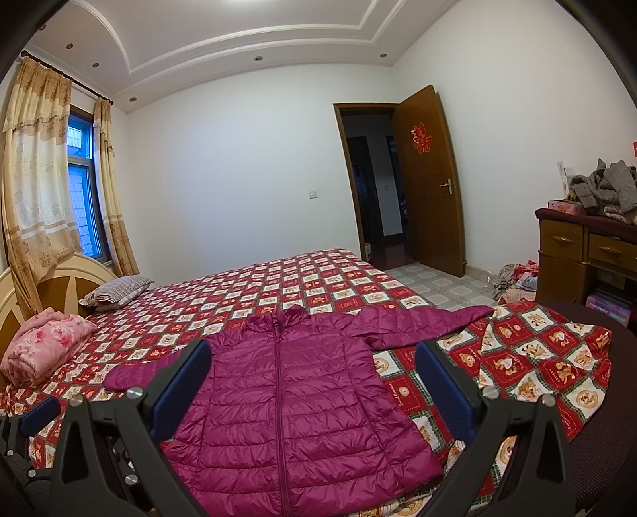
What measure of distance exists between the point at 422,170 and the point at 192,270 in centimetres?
278.4

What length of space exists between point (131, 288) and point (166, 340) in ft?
3.51

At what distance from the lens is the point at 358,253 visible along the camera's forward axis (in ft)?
9.11

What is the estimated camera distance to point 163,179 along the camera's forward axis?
2179 mm

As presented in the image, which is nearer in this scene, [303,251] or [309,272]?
[309,272]

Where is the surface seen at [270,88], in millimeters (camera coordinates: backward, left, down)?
(-2164, 474, -2075)

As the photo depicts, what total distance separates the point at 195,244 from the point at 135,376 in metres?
2.11

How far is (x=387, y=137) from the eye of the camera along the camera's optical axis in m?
3.92

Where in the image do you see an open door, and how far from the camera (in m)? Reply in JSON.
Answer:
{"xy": [430, 179], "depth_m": 2.291}

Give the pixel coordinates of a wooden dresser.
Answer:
[585,255]

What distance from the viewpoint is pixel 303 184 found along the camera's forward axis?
2.50 m

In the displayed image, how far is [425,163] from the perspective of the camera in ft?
7.48

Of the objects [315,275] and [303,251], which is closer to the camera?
[315,275]

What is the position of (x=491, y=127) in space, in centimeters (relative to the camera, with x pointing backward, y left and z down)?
(-130.9, -144.3, -115.7)

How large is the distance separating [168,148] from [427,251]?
328.9 cm

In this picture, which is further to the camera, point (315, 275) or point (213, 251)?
point (213, 251)

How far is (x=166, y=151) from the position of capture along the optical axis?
2118mm

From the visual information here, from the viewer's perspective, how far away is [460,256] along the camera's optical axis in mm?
2179

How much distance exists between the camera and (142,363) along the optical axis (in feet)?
1.93
